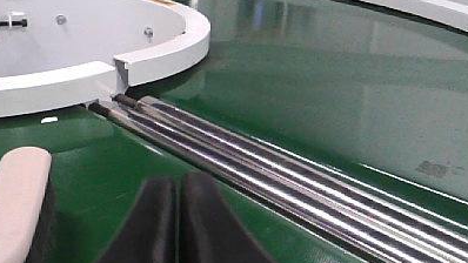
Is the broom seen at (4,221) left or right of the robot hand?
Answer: Left.
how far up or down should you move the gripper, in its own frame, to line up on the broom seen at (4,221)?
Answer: 13.8 centimetres down.
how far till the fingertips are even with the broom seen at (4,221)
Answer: 19.3 centimetres.
